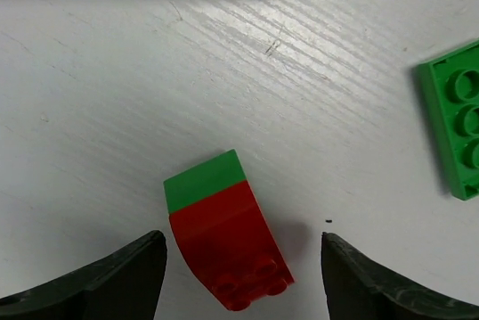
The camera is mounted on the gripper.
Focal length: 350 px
If the image were mirrored left-to-right, which side would the green lego near (467, 87) be on relative to the green brick near (208, 178), left or right? Left
For someone behind the camera facing the same way, is the green lego near (467, 87) on their right-hand side? Yes
Which has less clearance from the photo's bottom edge, the green lego near (467, 87) or the green brick near (208, 178)? The green brick
